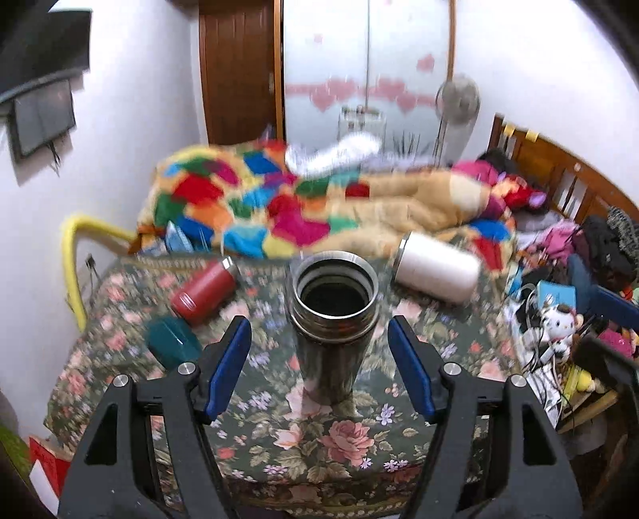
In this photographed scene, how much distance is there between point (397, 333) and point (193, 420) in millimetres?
88

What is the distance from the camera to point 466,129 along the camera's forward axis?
1.595 metres

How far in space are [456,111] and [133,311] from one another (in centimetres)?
204.2

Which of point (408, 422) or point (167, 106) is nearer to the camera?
point (408, 422)

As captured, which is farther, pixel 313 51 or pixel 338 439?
pixel 313 51

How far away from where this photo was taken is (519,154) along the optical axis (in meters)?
1.009

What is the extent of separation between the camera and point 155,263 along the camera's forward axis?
0.586 metres

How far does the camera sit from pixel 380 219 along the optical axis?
70.3 centimetres

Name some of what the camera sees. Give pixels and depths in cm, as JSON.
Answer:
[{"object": "floral cloth", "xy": [344, 435], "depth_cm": 23.7}, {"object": "steel cup", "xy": [334, 319], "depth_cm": 13.4}, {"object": "white bottle", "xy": [437, 272], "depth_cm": 34.3}, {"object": "red flask", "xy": [204, 292], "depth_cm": 34.2}]

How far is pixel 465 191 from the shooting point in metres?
0.656

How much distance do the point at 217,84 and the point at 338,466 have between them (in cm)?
299.3

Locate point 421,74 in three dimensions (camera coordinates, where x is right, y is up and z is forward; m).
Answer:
(0.892, 1.605, 1.572)

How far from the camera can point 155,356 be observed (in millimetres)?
260

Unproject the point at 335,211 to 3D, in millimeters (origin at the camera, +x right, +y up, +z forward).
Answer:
(47, 139, 735)

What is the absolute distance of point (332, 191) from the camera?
0.805 m

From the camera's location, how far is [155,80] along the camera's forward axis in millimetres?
1269

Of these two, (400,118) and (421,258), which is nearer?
(421,258)

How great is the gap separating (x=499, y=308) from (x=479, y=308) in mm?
76
